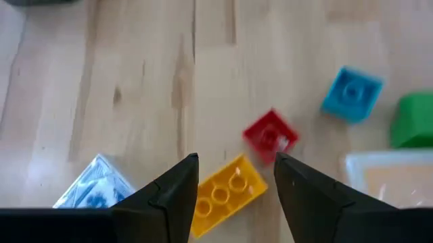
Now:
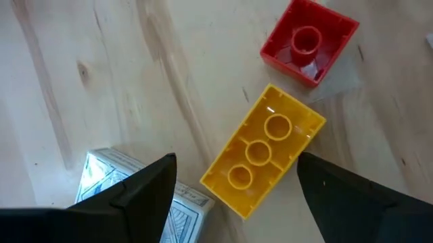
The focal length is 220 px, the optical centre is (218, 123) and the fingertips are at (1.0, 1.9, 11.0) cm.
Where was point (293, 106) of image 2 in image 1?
[252, 173]
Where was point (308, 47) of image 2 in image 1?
[272, 140]
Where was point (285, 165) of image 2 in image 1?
[234, 209]
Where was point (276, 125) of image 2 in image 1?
[237, 181]
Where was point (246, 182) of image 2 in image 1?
[206, 212]
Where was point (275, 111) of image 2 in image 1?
[240, 172]
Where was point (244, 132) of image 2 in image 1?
[216, 179]
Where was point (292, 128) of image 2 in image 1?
[246, 187]
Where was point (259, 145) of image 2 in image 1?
[222, 190]
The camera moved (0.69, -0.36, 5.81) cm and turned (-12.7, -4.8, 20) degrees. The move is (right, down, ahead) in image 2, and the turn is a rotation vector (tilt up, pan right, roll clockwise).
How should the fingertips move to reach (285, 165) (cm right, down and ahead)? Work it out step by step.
Same point in image 1: (234, 209)
Lens distortion: small
Without the rotation = (234, 209) rotated by (12.7, 4.8, -20) degrees = (270, 145)
Disparity in y = 145 - 165 = -20 px
Pixels from centre = 145 - 123 = 22 px
Depth = (focal length * move down - pixels from centre * move ahead) / disparity = (220 * (-0.36) - 22 * 5.81) / (-20) = (-79.2 - 127.82) / (-20) = -207.02 / (-20) = 10.4 cm
Right of the camera = (x - centre x) * depth / focal length = (285 - 218) * 10.4 / 220 = 3.2 cm
Down from the camera = (y - centre y) * depth / focal length = (165 - 123) * 10.4 / 220 = 2.0 cm
Offset = (right, down, depth) - fingertips = (3.2, 2.0, 10.4) - (1.0, 1.9, 11.0) = (2.2, 0.1, -0.6) cm
Is that point where the fingertips would close? maybe
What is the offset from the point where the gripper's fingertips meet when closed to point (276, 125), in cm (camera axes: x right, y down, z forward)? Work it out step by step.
Same point in image 1: (237, 181)
Lens distortion: small
Without the rotation = (237, 181) rotated by (12.7, 4.8, -20) degrees = (265, 119)
Disparity in x = 265 - 276 = -11 px
Pixels from centre = 265 - 218 = 47 px
Depth = (focal length * move right - pixels from centre * move ahead) / disparity = (220 * 0.69 - 47 * 5.81) / (-11) = (151.8 - 273.07) / (-11) = -121.27 / (-11) = 11.0 cm
Right of the camera = (x - centre x) * depth / focal length = (276 - 218) * 11.0 / 220 = 2.9 cm
Down from the camera = (y - centre y) * depth / focal length = (125 - 123) * 11.0 / 220 = 0.1 cm
Offset = (right, down, depth) - fingertips = (2.9, 0.1, 11.0) - (1.0, 1.9, 11.0) = (1.9, -1.8, 0.0) cm
Is that point where the fingertips would close? maybe
